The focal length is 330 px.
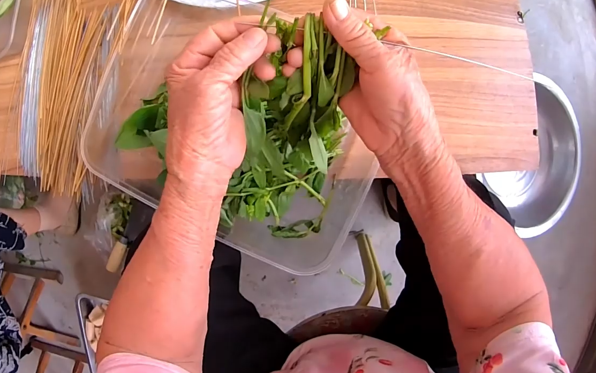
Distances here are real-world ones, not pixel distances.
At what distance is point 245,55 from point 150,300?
0.20m

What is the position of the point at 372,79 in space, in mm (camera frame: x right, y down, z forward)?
(50, -67, 203)

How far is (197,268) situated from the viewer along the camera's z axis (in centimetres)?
24.9

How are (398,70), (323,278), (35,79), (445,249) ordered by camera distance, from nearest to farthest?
(398,70), (445,249), (35,79), (323,278)

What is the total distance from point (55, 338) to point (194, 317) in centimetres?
93.6

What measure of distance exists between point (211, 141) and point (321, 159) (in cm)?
11.9

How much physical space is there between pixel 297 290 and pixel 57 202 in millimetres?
641

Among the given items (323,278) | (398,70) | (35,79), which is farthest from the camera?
(323,278)

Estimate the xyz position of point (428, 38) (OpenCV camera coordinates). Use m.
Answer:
(0.194, -0.201, 0.409)

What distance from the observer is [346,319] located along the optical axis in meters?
0.48

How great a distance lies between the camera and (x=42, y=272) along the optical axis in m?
0.76

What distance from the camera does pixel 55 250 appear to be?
77.7 centimetres

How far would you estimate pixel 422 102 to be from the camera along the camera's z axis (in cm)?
20.7

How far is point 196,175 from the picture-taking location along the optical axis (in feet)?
0.72

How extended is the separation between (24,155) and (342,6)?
0.56 meters

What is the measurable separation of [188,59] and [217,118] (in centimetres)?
5.0

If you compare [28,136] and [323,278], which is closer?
[28,136]

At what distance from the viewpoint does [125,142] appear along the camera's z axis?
14.79 inches

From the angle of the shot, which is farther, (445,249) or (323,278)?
(323,278)

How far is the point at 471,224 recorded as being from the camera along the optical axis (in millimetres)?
227

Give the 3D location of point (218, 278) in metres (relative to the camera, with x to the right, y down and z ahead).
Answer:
(-0.088, 0.107, 0.362)

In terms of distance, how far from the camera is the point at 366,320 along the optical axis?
0.47 metres

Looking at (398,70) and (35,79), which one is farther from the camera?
(35,79)
